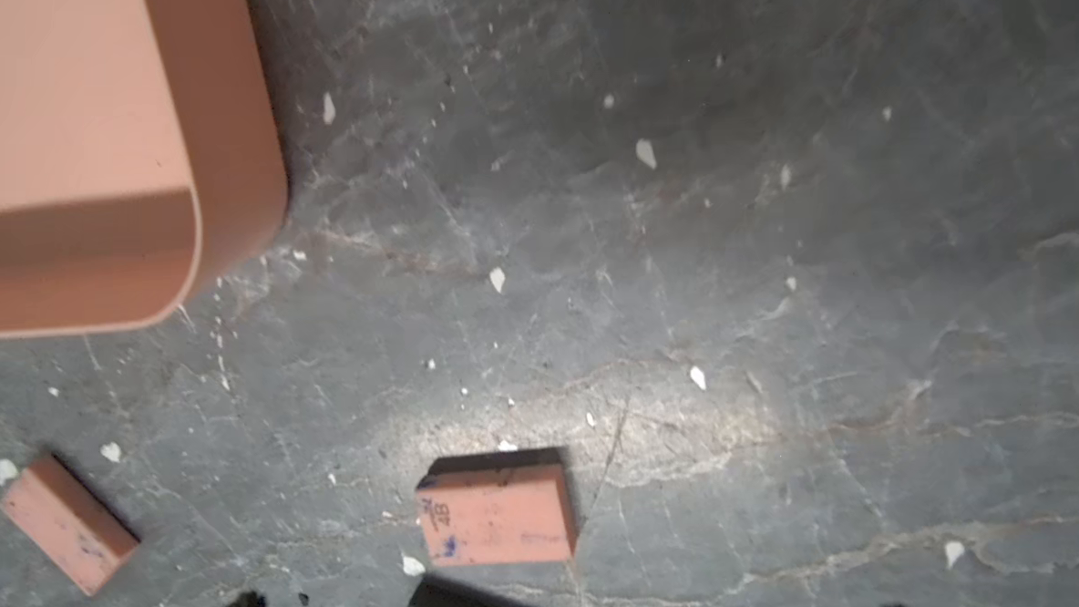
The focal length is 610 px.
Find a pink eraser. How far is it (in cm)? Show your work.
Pixel: (497, 518)
Edges: (419, 515), (573, 502)
Size in the image = √((573 - 419)² + (515 - 502)²) = 155 px
Actual size ≈ 4.7 cm
Depth = focal length · actual size / size in the image = 610 · 4.7 / 155 = 18.5 cm
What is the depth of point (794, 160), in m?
0.147
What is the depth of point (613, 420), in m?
0.174
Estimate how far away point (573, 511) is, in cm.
18.4
